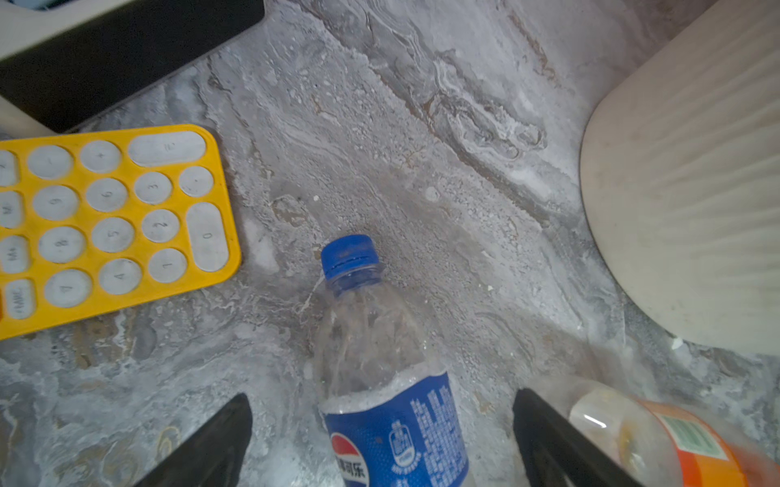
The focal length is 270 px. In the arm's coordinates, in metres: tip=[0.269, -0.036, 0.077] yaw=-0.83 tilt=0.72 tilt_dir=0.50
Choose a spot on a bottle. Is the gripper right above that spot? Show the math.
Bottle: pixel (426, 459)
Spot straight below the gripper: (368, 392)
Gap right in the image ≈ 0.024 m
Gap up in the image ≈ -0.024 m
Image right, in the arm's axes = (cos(yaw), sin(yaw)) = (cos(-0.83), sin(-0.83)) = (0.675, -0.738)
Image up, in the arm's axes = (-sin(yaw), cos(yaw)) = (0.738, 0.675)
Move = gap right × image right + gap up × image up = 0.024 × (0.675, -0.738) + (-0.024) × (0.738, 0.675) = (-0.002, -0.034) m
Target = tip + move = (0.269, -0.036) + (-0.002, -0.034) = (0.267, -0.070) m
Length of the move = √((-0.002)² + (-0.034)²) = 0.034 m
Lined up (within 0.02 m)? 0.034 ≥ 0.02, so no
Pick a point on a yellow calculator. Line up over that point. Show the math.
Yellow calculator: pixel (118, 225)
Spot straight below the gripper: (368, 392)
Gap right in the image ≈ -0.120 m
Gap up in the image ≈ 0.070 m
Image right, in the arm's axes = (cos(yaw), sin(yaw)) = (cos(-0.83), sin(-0.83)) = (0.675, -0.738)
Image up, in the arm's axes = (-sin(yaw), cos(yaw)) = (0.738, 0.675)
Move = gap right × image right + gap up × image up = -0.120 × (0.675, -0.738) + 0.070 × (0.738, 0.675) = (-0.029, 0.136) m
Target = tip + move = (0.269, -0.036) + (-0.029, 0.136) = (0.240, 0.100) m
Length of the move = √((-0.029)² + 0.136²) = 0.139 m
Lined up already (within 0.02 m)? 0.139 ≥ 0.02, so no
